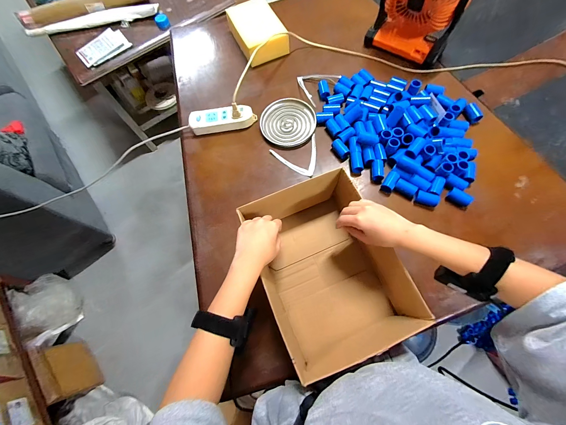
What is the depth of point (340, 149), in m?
0.608
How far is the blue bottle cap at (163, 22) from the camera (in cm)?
116.0
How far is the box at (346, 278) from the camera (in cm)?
45.9
